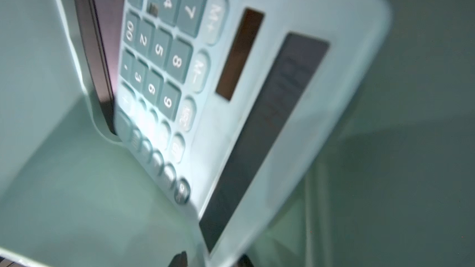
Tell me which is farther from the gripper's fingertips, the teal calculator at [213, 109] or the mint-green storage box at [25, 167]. the mint-green storage box
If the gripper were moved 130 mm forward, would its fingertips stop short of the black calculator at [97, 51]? no
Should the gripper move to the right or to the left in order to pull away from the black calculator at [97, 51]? right
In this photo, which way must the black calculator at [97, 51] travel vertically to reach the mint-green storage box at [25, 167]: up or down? down
